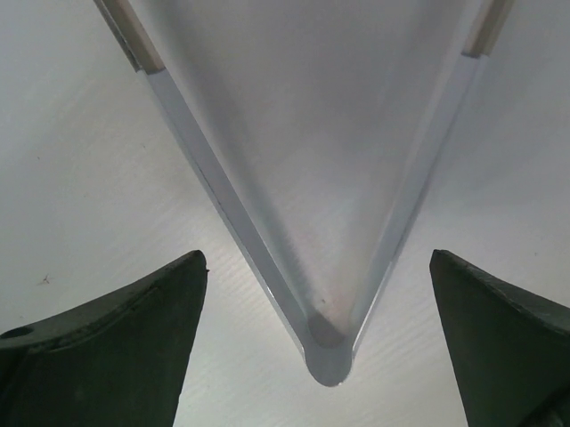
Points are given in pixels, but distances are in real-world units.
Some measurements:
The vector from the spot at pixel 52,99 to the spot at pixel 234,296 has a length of 11.2 centimetres.
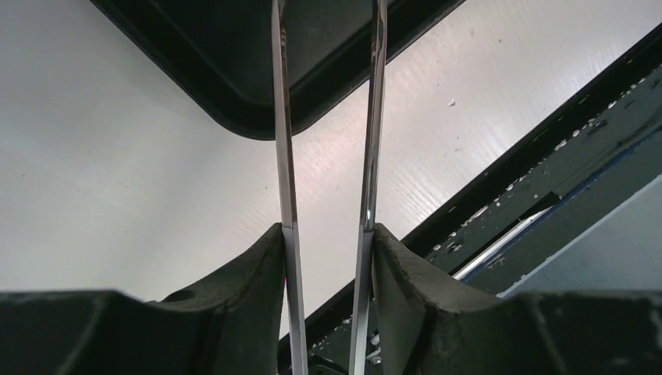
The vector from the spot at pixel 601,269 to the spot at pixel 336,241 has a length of 33.0 centimetres.
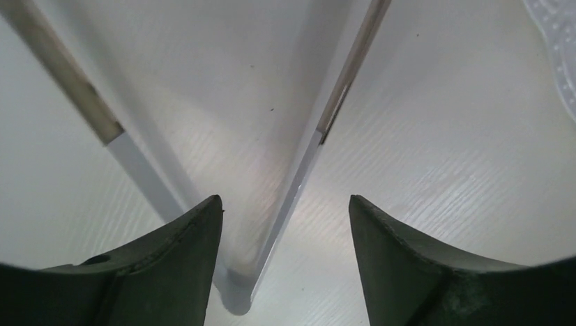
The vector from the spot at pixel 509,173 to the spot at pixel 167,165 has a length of 21.4 centimetres.
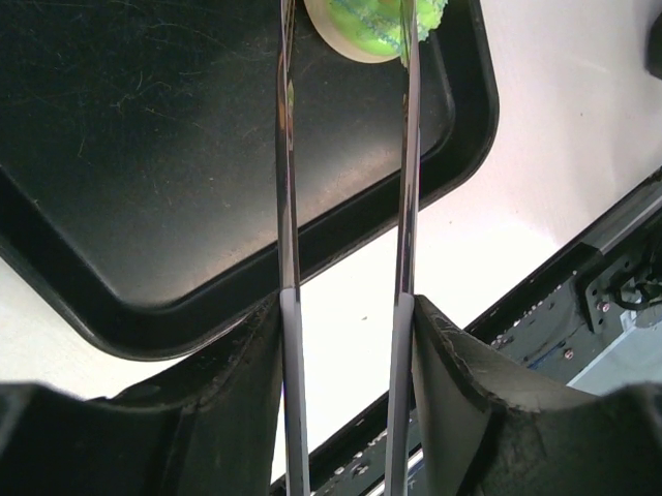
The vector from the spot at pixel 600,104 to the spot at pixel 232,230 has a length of 26.9 centimetres.
